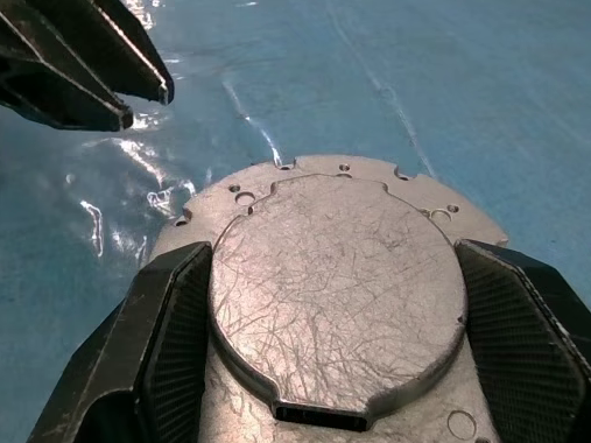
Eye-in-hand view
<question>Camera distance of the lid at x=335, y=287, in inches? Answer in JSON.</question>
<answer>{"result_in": 3.6}</answer>
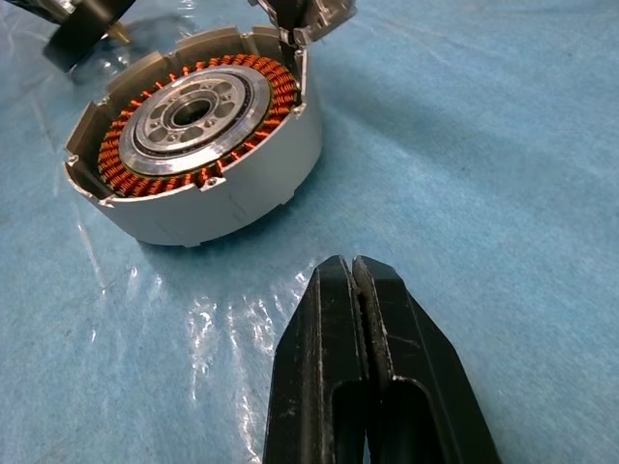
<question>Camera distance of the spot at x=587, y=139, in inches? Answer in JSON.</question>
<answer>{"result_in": 4.8}</answer>
